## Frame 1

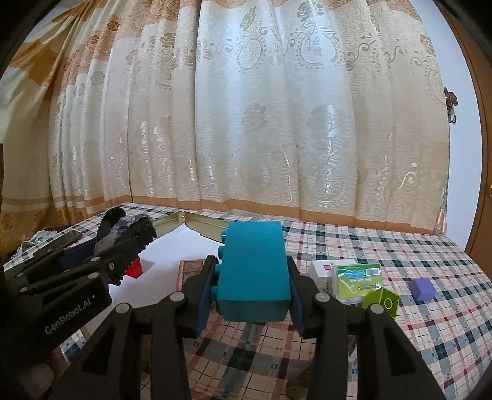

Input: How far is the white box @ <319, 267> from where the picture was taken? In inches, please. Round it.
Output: 10 inches
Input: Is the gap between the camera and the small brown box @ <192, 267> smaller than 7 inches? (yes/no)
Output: no
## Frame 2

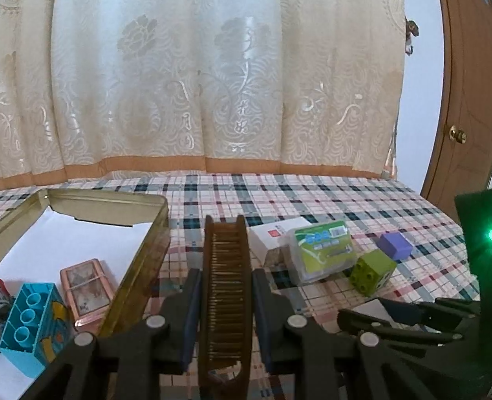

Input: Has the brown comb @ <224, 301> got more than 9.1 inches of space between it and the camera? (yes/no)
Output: no
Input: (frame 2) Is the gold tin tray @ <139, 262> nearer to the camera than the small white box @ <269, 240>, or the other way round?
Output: the gold tin tray
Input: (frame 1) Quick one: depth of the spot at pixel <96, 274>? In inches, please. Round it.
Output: 3 inches
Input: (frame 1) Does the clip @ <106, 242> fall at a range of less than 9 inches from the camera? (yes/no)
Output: yes
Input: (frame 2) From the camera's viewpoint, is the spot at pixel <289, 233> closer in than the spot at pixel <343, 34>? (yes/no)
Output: yes
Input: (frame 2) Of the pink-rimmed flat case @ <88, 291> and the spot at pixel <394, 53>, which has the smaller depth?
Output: the pink-rimmed flat case @ <88, 291>
